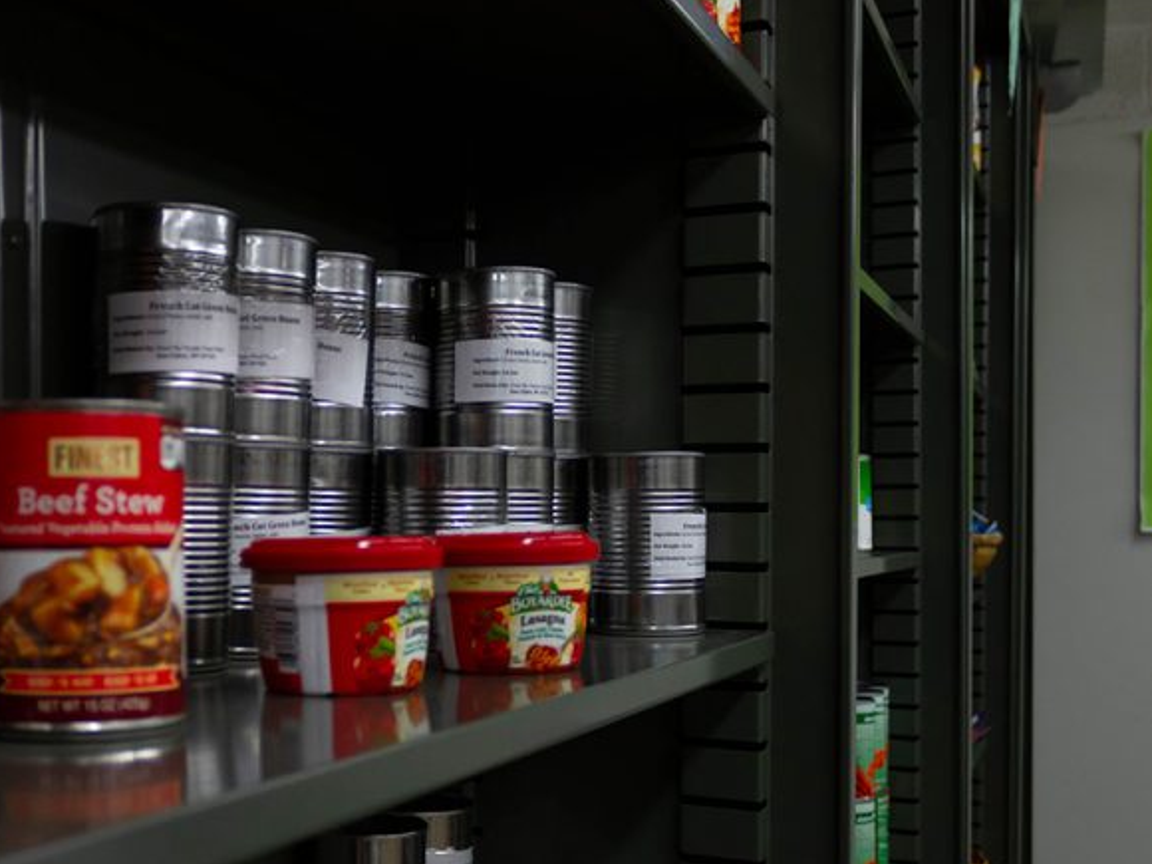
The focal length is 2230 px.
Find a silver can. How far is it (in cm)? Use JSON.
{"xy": [205, 549], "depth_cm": 95.0}
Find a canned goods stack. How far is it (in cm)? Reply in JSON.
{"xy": [179, 370], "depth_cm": 95.8}
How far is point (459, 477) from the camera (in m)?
1.138
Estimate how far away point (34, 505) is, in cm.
78.5
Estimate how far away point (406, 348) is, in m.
1.202
